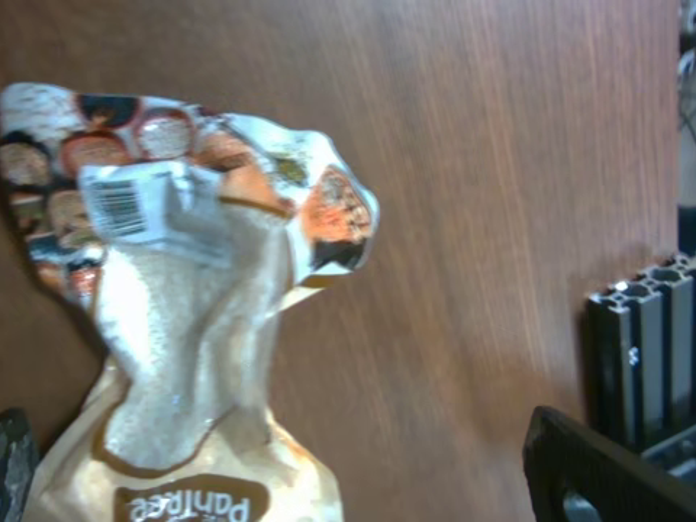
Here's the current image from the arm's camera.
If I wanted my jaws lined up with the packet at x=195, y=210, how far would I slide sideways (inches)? 1.2 inches to the left
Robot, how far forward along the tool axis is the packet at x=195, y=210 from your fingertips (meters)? 0.077 meters
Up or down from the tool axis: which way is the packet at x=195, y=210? up
